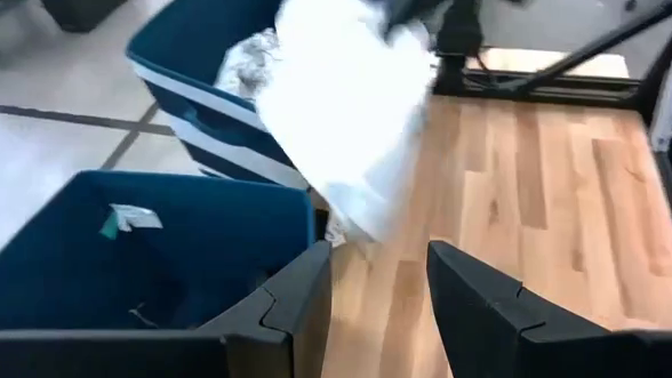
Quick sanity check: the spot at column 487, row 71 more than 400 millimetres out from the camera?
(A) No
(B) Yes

B

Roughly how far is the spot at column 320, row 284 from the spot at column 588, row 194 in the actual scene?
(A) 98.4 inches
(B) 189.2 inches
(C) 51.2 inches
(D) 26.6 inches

D

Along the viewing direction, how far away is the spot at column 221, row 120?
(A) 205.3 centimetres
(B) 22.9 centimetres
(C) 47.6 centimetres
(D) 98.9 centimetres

C

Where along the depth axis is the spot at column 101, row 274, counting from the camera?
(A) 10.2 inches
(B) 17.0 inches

B

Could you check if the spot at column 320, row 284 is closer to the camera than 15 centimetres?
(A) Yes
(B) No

A

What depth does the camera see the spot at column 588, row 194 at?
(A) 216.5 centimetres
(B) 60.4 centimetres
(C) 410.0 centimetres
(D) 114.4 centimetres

B

